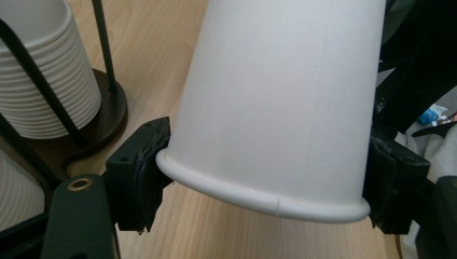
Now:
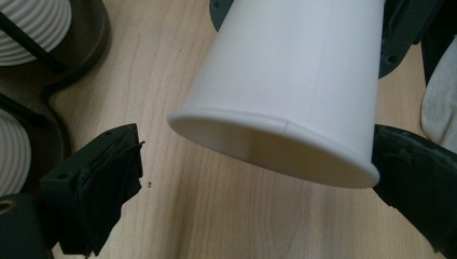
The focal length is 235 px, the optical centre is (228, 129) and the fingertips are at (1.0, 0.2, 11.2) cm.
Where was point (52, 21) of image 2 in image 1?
[87, 107]
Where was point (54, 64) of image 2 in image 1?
[80, 139]
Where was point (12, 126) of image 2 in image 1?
[35, 187]
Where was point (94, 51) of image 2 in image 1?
[112, 131]
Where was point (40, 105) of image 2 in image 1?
[60, 171]
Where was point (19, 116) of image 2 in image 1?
[42, 176]
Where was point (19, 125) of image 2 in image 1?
[39, 187]
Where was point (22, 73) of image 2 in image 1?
[53, 146]
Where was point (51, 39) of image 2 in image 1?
[82, 120]
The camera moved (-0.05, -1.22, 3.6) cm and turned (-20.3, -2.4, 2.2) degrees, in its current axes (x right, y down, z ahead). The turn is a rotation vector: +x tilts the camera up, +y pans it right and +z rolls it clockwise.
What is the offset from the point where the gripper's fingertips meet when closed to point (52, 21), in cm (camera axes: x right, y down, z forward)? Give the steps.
Same point in image 1: (87, 107)
Lens distortion: small
With the camera's turn undone = (87, 107) rotated by (20.3, 2.4, -2.2) degrees = (85, 24)
Shift in x = 85 - 52 = 33 px
Pixels from centre = 85 - 228 = -143 px
Depth = (focal length × move right - pixels from centre × move ahead) / shift = (235 × (-0.05) - (-143) × 3.6) / 33 = (-11.75 - (-514.8)) / 33 = 503.05 / 33 = 15.2 cm
Right of the camera ≈ -11.5 cm
Down from the camera ≈ -7.1 cm
Offset = (right, down, depth) - fingertips = (-11.5, -7.1, 15.2) - (1.0, 0.2, 11.2) = (-12.5, -7.3, 4.0) cm
Between the fingers? no
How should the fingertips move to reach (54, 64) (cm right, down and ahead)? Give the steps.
Same point in image 1: (80, 139)
Lens distortion: small
With the camera's turn undone = (80, 139) rotated by (20.3, 2.4, -2.2) degrees = (86, 60)
Shift in x = 86 - 54 = 32 px
Pixels from centre = 86 - 228 = -142 px
Depth = (focal length × move right - pixels from centre × move ahead) / shift = (235 × (-0.05) - (-142) × 3.6) / 32 = (-11.75 - (-511.2)) / 32 = 499.45 / 32 = 15.6 cm
Right of the camera ≈ -11.7 cm
Down from the camera ≈ -4.4 cm
Offset = (right, down, depth) - fingertips = (-11.7, -4.4, 15.6) - (1.0, 0.2, 11.2) = (-12.7, -4.6, 4.4) cm
Between the fingers? no
